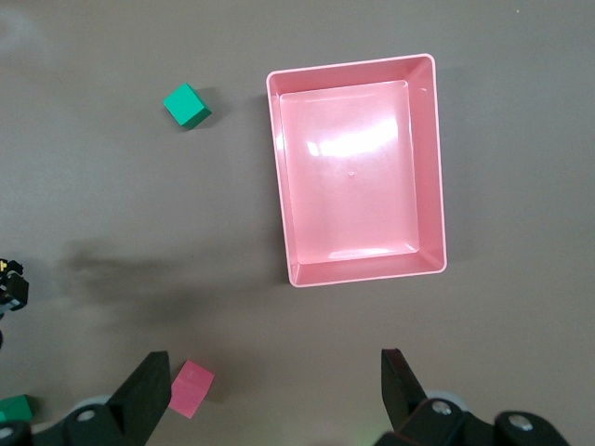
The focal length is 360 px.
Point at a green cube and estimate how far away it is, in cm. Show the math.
Pixel: (187, 105)
Edge pixels: (174, 117), (199, 97)
Span in the image = sqrt((199 - 174)^2 + (117 - 97)^2) = 32 px
Physical span: about 5.2 cm
Depth = focal length * physical span / span in the image = 360 * 5.2 / 32 = 58.5 cm
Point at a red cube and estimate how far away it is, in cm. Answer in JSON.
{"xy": [191, 388], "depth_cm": 62.7}
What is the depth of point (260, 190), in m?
0.635
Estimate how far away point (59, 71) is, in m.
0.611
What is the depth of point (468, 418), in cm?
10.4
